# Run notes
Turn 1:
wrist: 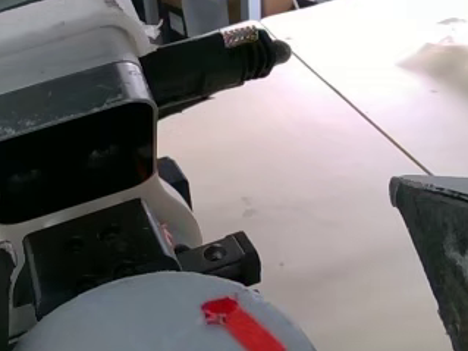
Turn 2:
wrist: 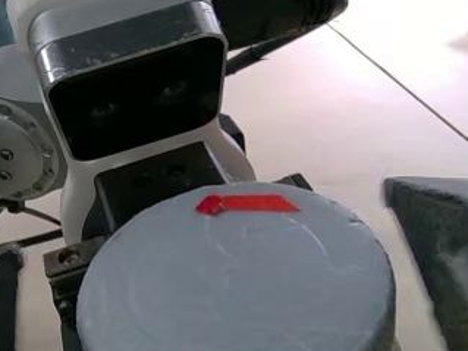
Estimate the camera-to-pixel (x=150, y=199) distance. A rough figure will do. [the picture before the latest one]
0.14 m
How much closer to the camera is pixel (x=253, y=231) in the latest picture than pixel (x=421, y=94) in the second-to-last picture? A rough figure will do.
0.39 m
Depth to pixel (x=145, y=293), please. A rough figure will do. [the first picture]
0.09 m
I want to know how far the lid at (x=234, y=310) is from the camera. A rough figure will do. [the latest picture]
0.08 m
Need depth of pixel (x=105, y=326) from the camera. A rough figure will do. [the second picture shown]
0.08 m
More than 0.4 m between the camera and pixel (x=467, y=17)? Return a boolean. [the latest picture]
True
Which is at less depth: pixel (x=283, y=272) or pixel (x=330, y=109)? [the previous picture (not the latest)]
Pixel (x=283, y=272)
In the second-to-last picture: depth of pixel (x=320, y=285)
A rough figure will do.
0.33 m
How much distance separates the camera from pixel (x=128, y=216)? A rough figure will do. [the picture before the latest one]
0.14 m
